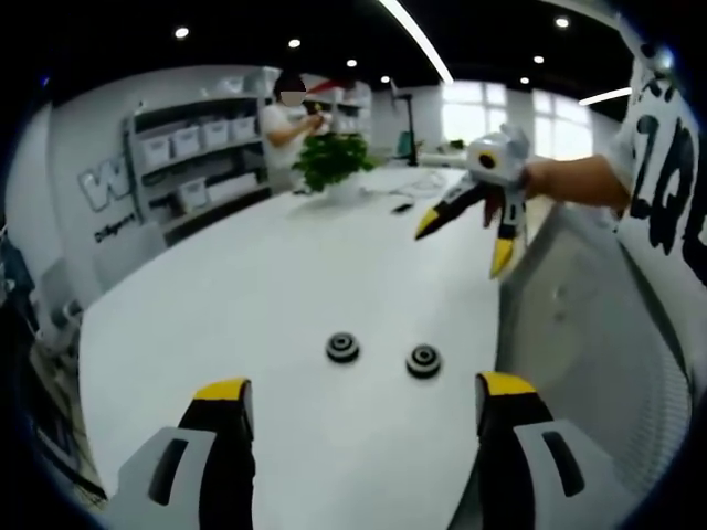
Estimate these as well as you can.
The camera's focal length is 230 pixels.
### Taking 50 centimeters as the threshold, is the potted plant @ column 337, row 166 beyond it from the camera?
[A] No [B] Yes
[B]

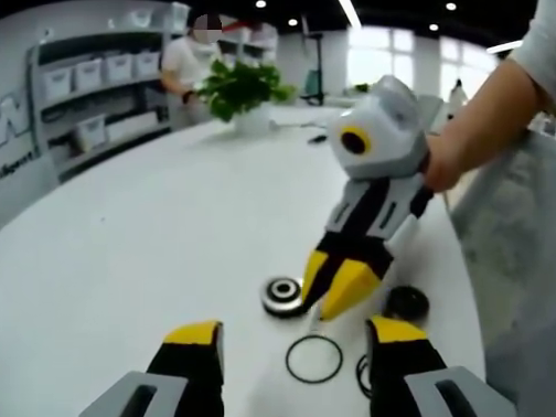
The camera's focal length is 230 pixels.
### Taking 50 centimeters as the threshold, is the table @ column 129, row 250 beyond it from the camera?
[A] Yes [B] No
[B]

